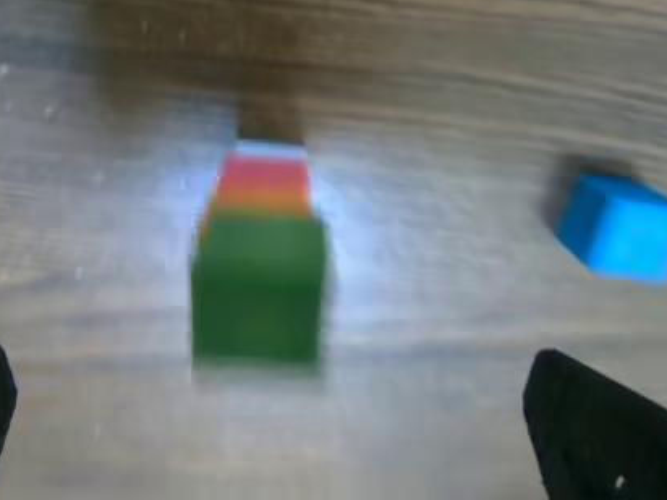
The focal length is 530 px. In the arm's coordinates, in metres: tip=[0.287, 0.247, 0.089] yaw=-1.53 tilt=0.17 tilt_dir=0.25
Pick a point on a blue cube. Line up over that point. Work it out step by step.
Blue cube: pixel (625, 225)
Going straight down, the gripper lands at: (270, 348)
Offset right in the image ≈ 0.112 m
Offset up in the image ≈ 0.005 m
Image right, in the arm's axes = (cos(yaw), sin(yaw)) = (cos(-1.53), sin(-1.53)) = (0.041, -0.999)
Image up, in the arm's axes = (-sin(yaw), cos(yaw)) = (0.999, 0.041)
Move = offset right × image right + offset up × image up = 0.112 × (0.041, -0.999) + 0.005 × (0.999, 0.041) = (0.010, -0.112) m
Target = tip + move = (0.287, 0.247) + (0.010, -0.112) = (0.297, 0.135) m
Distance to move = √(0.010² + (-0.112)²) = 0.112 m
Lined up before the move (within 0.02 m)? 0.112 ≥ 0.02, so no
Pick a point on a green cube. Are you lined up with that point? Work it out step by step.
Green cube: pixel (256, 288)
Going straight down, the gripper lands at: (270, 348)
Offset right in the image ≈ -0.003 m
Offset up in the image ≈ 0.014 m
Image right, in the arm's axes = (cos(yaw), sin(yaw)) = (cos(-1.53), sin(-1.53)) = (0.041, -0.999)
Image up, in the arm's axes = (-sin(yaw), cos(yaw)) = (0.999, 0.041)
Move = offset right × image right + offset up × image up = -0.003 × (0.041, -0.999) + 0.014 × (0.999, 0.041) = (0.014, 0.004) m
Target = tip + move = (0.287, 0.247) + (0.014, 0.004) = (0.301, 0.251) m
Distance to move = √(0.014² + 0.004²) = 0.015 m
Lined up (within 0.02 m)? 0.015 < 0.02, so yes
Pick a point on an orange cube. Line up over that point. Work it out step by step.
Orange cube: pixel (266, 199)
Going straight down, the gripper lands at: (270, 348)
Offset right in the image ≈ -0.003 m
Offset up in the image ≈ 0.022 m
Image right, in the arm's axes = (cos(yaw), sin(yaw)) = (cos(-1.53), sin(-1.53)) = (0.041, -0.999)
Image up, in the arm's axes = (-sin(yaw), cos(yaw)) = (0.999, 0.041)
Move = offset right × image right + offset up × image up = -0.003 × (0.041, -0.999) + 0.022 × (0.999, 0.041) = (0.022, 0.004) m
Target = tip + move = (0.287, 0.247) + (0.022, 0.004) = (0.309, 0.251) m
Distance to move = √(0.022² + 0.004²) = 0.022 m
Lined up before the move (within 0.02 m)? 0.022 ≥ 0.02, so no
